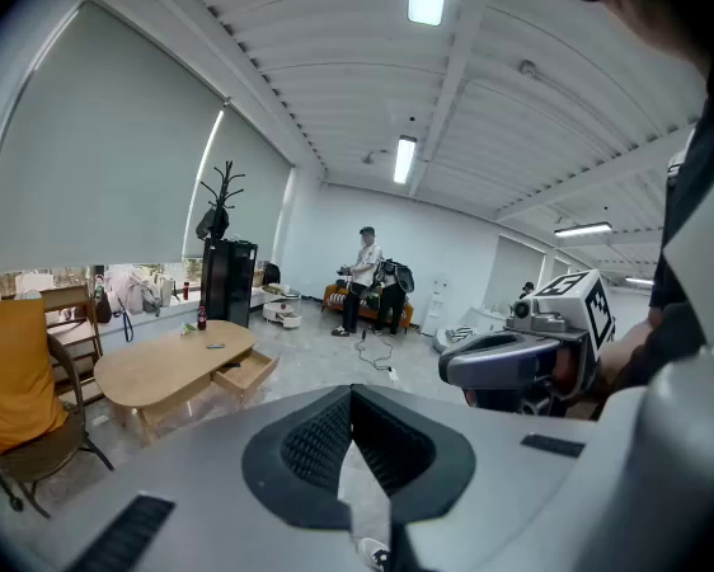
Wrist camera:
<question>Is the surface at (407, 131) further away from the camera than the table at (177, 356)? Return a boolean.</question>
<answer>true</answer>
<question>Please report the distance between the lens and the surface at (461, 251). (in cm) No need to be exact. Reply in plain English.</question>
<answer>Measured from the camera, the surface at (461, 251) is 371 cm away.</answer>
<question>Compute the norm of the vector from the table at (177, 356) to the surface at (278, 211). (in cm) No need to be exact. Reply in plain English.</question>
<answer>The segment joining the table at (177, 356) and the surface at (278, 211) has a length of 289 cm.</answer>
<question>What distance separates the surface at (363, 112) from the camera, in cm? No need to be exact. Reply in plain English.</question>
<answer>The surface at (363, 112) appears at a camera distance of 187 cm.</answer>
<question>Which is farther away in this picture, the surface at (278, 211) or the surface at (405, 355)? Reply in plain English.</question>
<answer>Of the two, the surface at (278, 211) and the surface at (405, 355), the farther is the surface at (278, 211).</answer>
